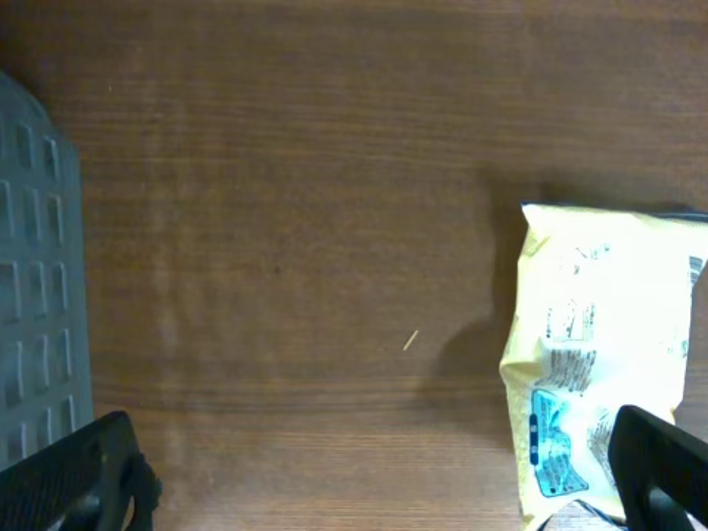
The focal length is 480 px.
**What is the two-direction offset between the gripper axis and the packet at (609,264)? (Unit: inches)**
The alignment correction needed for the packet at (609,264) in the tool frame is 5.6 in to the right and 2.2 in down.

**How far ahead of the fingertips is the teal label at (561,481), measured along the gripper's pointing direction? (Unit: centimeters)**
11.8 cm ahead.

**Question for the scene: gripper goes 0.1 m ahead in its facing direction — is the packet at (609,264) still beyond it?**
Yes.

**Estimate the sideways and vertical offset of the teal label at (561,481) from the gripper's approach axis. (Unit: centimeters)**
The sideways and vertical offset from the gripper's axis to the teal label at (561,481) is 10.4 cm to the right and 15.5 cm down.

